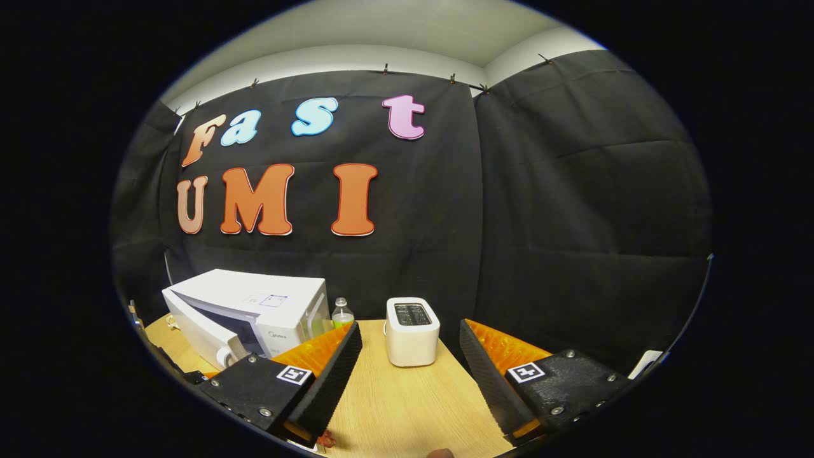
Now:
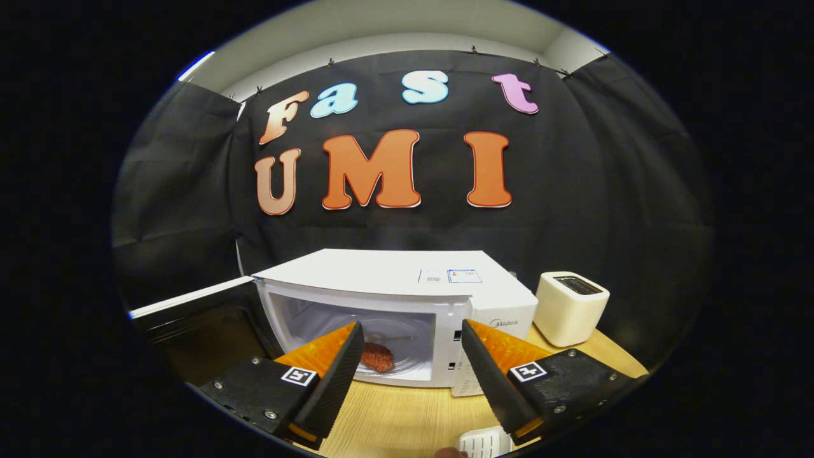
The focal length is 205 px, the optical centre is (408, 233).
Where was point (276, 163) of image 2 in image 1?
[191, 187]
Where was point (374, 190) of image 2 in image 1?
[256, 219]
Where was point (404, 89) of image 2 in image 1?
[295, 119]
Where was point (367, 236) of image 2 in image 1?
[253, 258]
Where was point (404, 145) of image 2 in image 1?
[281, 179]
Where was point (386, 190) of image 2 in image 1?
[266, 219]
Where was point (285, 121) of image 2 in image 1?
[202, 145]
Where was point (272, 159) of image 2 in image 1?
[188, 183]
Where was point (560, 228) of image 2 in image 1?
[427, 253]
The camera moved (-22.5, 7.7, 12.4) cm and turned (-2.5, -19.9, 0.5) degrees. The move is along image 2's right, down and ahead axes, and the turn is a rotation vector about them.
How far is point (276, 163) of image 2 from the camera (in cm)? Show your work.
In image 1: (191, 187)
Lens distortion: too large to triangulate
Estimated depth ~ 75.1 cm
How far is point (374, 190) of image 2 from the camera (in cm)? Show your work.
In image 1: (256, 219)
Lens distortion: too large to triangulate
Estimated depth ~ 69.6 cm
